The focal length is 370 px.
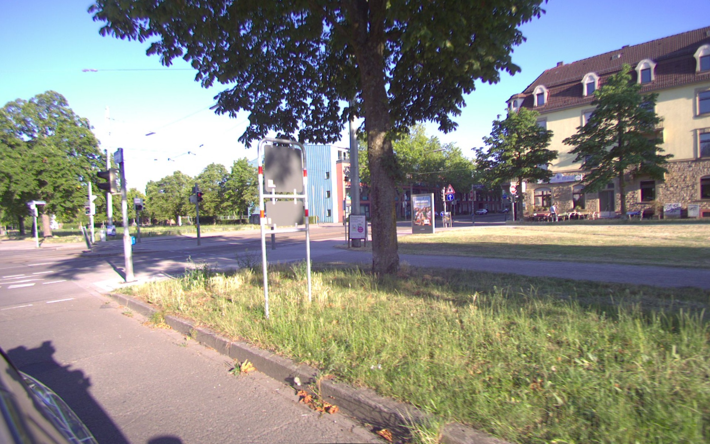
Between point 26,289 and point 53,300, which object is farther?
point 26,289

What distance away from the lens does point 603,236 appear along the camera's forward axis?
51.2 ft

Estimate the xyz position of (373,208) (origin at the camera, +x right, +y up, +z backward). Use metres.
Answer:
(0.44, 0.22, -6.76)

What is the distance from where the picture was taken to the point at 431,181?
6804 cm

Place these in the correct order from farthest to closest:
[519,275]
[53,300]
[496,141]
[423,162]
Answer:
[423,162] > [496,141] > [53,300] > [519,275]

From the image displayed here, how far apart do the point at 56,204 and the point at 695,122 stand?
54540 mm

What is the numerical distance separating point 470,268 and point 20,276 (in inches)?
538

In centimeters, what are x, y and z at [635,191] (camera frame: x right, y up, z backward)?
(2653, 261, -3419)

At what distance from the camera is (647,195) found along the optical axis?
33875 millimetres

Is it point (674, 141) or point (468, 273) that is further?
point (674, 141)

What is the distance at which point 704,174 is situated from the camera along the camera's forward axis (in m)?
31.0

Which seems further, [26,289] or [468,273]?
[26,289]

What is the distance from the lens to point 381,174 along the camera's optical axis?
654 centimetres

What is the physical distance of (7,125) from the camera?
31.4 meters

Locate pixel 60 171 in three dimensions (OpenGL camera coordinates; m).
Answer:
(-24.31, 4.00, -30.98)

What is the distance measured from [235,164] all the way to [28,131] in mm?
26627

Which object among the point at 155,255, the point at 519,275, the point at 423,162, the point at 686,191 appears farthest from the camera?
the point at 423,162

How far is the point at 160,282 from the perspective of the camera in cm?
920

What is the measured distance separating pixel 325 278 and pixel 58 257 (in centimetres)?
1728

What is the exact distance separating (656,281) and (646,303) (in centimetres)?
186

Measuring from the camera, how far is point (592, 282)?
6.15 metres

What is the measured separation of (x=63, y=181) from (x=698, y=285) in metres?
38.6

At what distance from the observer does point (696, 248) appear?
1024 centimetres
